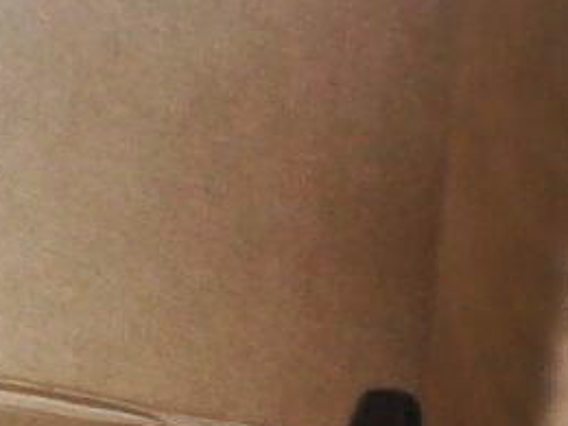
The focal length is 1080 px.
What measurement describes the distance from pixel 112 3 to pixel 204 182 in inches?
1.32

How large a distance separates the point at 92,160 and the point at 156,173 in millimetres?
11

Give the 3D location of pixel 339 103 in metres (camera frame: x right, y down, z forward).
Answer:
(0.009, -0.018, 0.183)

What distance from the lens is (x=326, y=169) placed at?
0.186m

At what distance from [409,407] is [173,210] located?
8.8cm

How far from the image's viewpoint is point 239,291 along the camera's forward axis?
195mm

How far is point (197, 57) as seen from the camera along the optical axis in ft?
0.608

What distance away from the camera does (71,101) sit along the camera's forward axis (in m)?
0.192

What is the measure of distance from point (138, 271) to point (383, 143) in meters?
0.050

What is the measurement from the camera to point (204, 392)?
202mm

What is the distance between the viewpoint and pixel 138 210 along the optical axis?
0.195 metres

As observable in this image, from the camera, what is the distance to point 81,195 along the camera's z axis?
0.196 meters

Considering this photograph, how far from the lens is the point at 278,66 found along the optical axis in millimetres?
183

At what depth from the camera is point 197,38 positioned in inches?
7.27

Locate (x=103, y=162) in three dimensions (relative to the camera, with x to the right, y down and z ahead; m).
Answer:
(-0.031, -0.009, 0.194)

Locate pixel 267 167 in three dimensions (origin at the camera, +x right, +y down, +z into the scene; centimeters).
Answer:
(-0.3, -0.8, 18.8)
